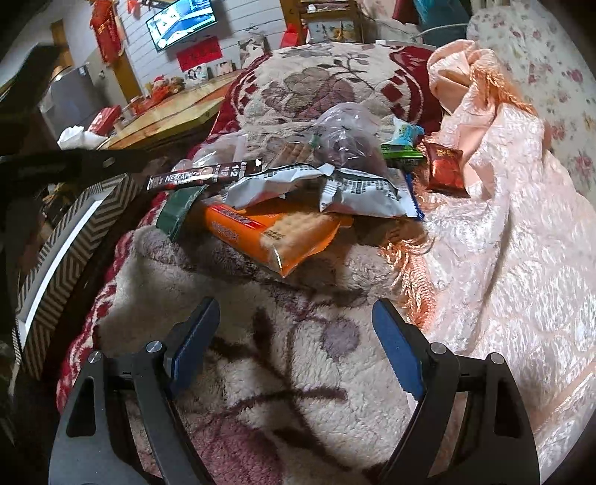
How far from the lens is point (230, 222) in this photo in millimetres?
148

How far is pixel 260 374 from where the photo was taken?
119 millimetres

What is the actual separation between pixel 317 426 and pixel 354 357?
4.6cm

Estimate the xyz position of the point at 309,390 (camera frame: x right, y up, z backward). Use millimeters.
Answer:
(8, -81, -110)

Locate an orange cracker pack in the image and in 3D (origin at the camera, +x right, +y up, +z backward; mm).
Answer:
(275, 234), at (-11, 6, -132)

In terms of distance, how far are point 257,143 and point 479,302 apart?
323 millimetres

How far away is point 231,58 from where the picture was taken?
1.444 m

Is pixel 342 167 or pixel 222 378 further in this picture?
pixel 342 167

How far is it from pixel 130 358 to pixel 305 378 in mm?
92

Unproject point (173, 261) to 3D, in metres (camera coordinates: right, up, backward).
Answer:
(-0.107, -0.015, -0.181)

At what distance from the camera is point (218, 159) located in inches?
8.93

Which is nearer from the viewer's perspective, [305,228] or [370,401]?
[370,401]

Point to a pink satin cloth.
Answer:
[522,243]

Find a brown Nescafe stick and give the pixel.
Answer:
(201, 175)

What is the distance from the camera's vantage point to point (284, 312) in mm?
145

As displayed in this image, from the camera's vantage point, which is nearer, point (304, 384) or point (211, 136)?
point (304, 384)

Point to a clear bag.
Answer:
[343, 137]

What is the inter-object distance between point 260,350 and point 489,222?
0.170 meters

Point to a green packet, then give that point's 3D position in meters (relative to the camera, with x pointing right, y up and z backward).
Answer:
[178, 208], at (-0.099, 0.030, -0.175)

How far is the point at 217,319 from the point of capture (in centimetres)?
10.8

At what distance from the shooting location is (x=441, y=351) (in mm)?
66

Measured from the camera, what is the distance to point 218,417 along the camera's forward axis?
0.337ft

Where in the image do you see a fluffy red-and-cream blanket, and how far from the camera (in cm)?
[298,354], 12.6 cm
